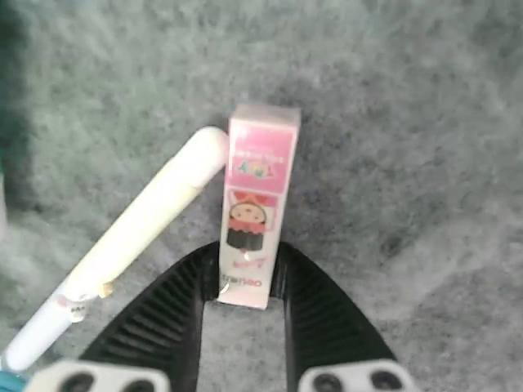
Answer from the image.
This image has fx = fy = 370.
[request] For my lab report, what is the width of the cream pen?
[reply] 0.012 m
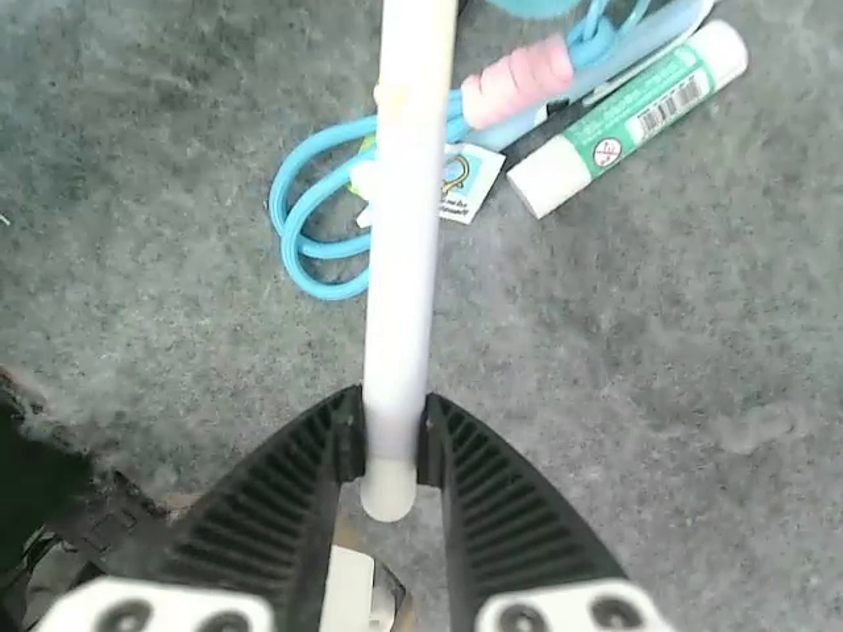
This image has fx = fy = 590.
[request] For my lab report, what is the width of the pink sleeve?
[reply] 0.015 m
